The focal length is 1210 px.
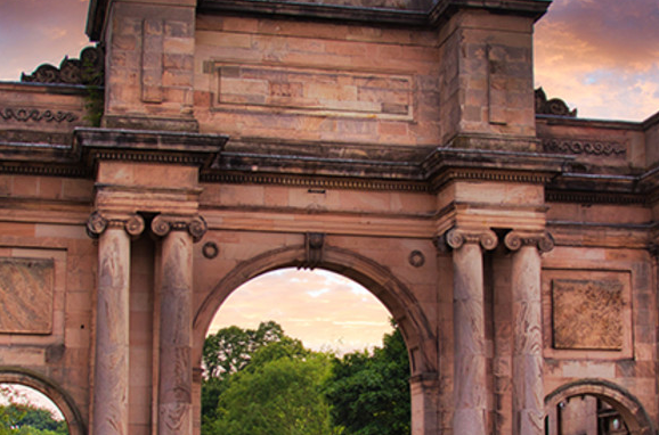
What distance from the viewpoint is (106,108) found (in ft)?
70.5

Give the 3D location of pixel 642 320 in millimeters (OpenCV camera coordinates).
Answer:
(6193, 2042, 23855)

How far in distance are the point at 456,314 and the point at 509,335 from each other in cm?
135

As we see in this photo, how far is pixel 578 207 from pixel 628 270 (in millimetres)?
1601

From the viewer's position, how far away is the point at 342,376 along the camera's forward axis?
53.4 metres

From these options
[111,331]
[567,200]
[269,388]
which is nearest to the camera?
[111,331]

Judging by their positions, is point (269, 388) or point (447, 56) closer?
point (447, 56)

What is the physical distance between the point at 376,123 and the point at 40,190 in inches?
254

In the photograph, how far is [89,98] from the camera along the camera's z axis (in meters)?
22.6

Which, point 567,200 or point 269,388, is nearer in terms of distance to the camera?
point 567,200

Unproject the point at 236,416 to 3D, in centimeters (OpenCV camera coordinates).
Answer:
(-531, 1136, 6873)

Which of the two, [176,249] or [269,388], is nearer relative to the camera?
[176,249]

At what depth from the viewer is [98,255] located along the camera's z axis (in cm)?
2094

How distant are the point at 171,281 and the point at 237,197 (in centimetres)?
240

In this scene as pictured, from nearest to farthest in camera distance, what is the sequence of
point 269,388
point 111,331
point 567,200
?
1. point 111,331
2. point 567,200
3. point 269,388

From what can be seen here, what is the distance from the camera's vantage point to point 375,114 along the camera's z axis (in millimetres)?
23471

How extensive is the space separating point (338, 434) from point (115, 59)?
44.2 metres

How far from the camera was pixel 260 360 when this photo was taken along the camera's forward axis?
77745mm

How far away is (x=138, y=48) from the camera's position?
21727 mm

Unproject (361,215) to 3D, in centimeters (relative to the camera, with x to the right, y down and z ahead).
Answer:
(61, -3, 2275)

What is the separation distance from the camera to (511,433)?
72.4 ft

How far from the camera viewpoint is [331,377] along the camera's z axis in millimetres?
64677

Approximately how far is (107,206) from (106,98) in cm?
209
